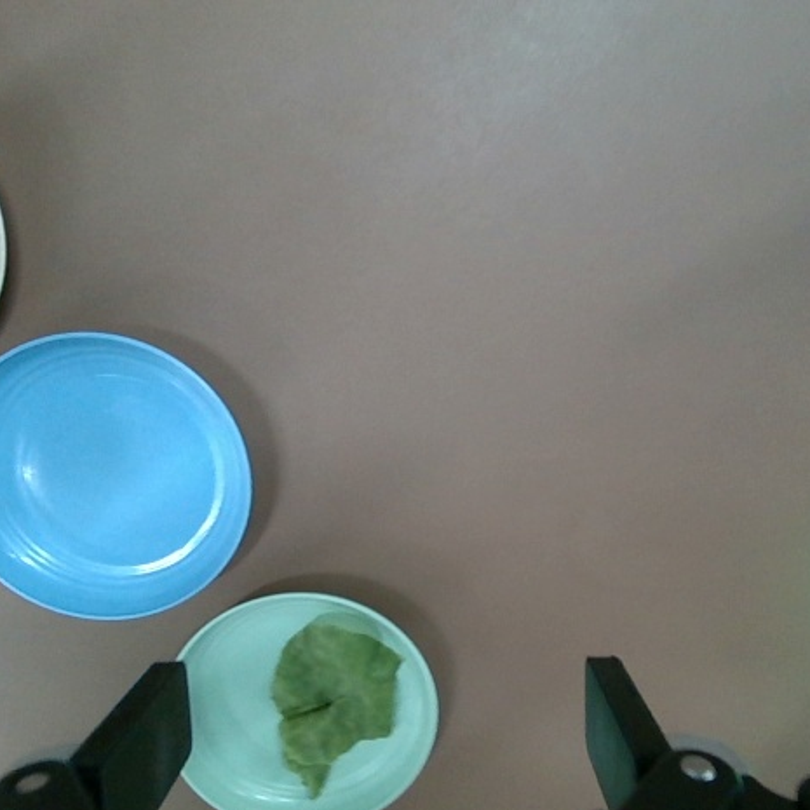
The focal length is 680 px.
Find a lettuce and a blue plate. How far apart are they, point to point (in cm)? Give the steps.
Lettuce: pixel (333, 690), depth ≈ 49.4 cm
Blue plate: pixel (98, 471), depth ≈ 45.5 cm
Gap across the image ≈ 22.5 cm
Depth gap = 49.4 − 45.5 = 3.9 cm
Distance = √(gap across the image² + depth gap²) = √(22.5² + 3.9²) = 22.8 cm
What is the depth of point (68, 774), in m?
0.106
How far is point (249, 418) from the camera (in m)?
0.464
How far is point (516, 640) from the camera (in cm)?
51.7
